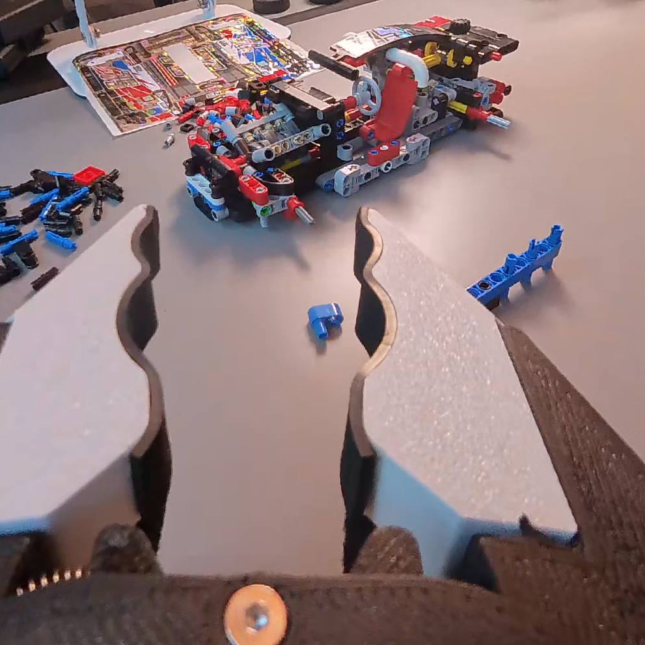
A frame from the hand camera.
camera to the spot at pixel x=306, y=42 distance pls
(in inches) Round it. 19 in
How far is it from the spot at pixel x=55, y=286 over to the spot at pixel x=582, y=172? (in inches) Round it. 13 in
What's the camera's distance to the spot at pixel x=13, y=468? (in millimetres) 66 mm
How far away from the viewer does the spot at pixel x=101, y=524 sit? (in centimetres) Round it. 7 cm
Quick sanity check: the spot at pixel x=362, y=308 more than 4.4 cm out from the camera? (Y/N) Y
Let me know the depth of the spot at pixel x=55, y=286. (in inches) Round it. 4 in
